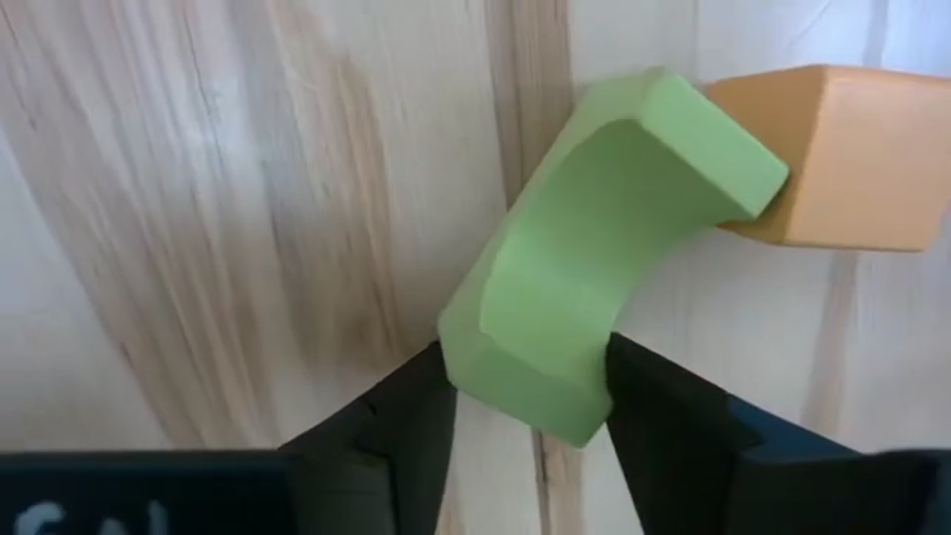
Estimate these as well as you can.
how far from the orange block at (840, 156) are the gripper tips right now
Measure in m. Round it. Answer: 0.07 m.
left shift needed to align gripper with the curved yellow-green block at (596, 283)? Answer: No.
